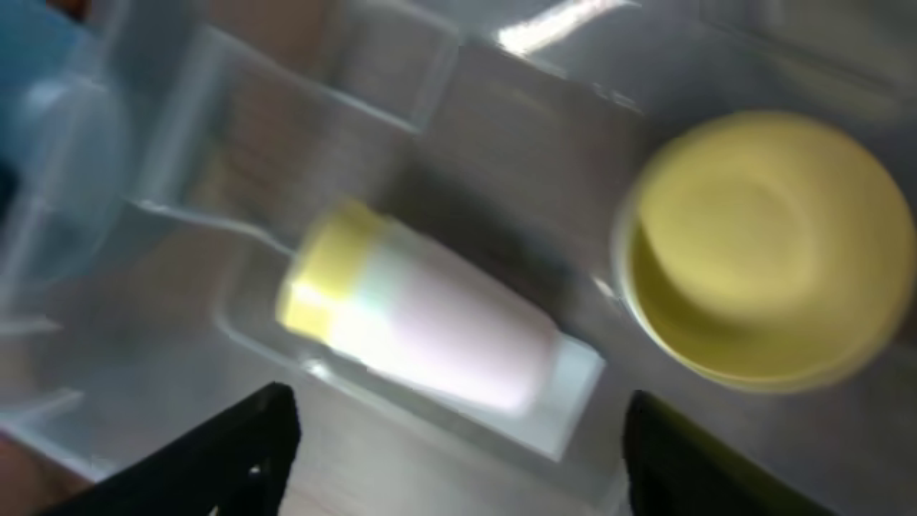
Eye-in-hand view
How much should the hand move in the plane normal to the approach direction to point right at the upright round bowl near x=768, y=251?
right: 6.7 inches, down: 1.2 inches
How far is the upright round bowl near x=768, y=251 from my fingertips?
approx. 9.2 inches
